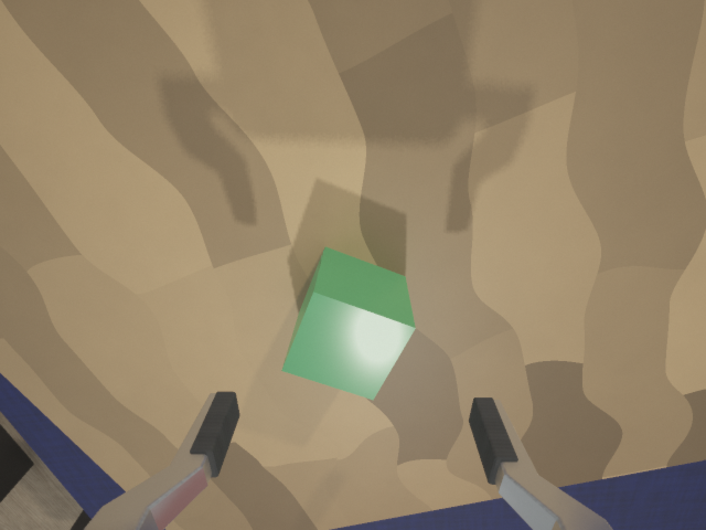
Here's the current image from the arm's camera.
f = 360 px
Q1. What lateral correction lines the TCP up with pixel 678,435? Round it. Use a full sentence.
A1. The arm's lateral step to align the jaws with pixel 678,435 is 8 inches right.

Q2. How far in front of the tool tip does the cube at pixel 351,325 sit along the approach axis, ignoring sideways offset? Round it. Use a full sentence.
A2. Along where the gripper points, the separation between its tips and the cube at pixel 351,325 is 1 inch.

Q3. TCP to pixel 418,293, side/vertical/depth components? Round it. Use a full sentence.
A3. Relative to the jaws and in their own frame, pixel 418,293 is 1 inch right, 0 inches up and 3 inches forward.

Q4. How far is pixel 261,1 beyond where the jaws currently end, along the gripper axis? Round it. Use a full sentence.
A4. Along the tool axis, pixel 261,1 sits beyond the tool tip by 3 inches.

